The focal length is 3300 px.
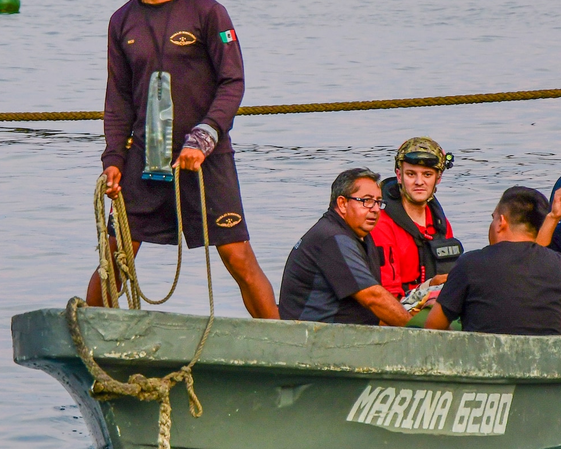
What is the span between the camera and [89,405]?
13020 mm

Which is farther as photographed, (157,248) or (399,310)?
(157,248)

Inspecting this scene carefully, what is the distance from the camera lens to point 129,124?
1471 cm

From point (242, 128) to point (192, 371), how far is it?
28.3 meters

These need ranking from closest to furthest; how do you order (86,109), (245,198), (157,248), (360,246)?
(360,246) → (157,248) → (245,198) → (86,109)

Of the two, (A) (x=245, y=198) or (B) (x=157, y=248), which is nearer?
(B) (x=157, y=248)

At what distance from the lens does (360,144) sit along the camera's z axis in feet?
121

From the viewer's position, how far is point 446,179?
32461mm

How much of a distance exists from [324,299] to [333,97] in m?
30.7

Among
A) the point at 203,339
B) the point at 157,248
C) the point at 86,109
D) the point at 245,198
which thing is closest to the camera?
the point at 203,339

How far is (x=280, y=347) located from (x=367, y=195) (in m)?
2.07

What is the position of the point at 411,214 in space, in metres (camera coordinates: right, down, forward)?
(0.66, -0.05, 16.54)

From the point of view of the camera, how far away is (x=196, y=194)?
14678 millimetres

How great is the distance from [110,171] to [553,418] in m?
2.44

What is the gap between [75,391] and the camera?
43.1 ft

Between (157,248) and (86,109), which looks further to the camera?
(86,109)

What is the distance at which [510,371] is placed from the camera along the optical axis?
1405cm

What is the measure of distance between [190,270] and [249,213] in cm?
428

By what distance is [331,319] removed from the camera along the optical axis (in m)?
14.6

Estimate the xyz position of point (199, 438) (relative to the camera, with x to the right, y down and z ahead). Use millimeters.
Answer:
(-321, 852, 13103)

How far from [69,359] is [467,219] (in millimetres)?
15910

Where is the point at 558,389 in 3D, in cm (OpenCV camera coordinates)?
(125, 74, 1481)

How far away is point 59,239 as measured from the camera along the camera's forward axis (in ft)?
86.6
